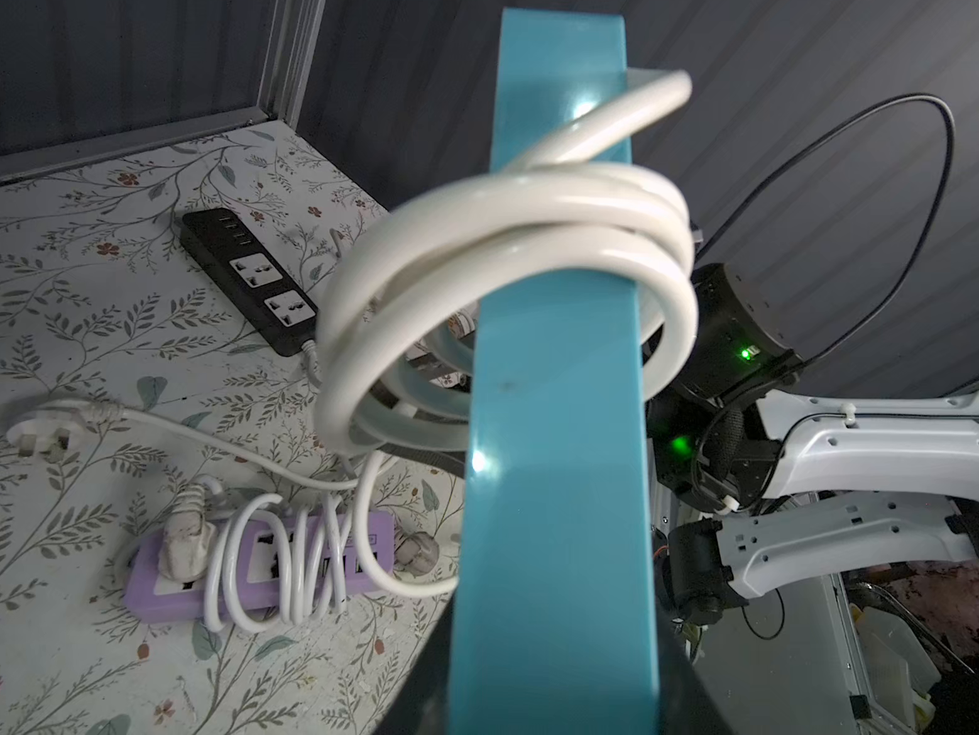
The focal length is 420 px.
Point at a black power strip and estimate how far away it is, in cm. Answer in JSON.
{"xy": [219, 241], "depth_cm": 42.1}
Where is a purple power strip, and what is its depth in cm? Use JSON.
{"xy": [161, 600], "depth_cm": 26.6}
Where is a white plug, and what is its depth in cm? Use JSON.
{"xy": [48, 432], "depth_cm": 30.1}
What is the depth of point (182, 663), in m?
0.28
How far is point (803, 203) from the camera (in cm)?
52.6
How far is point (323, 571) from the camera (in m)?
0.31
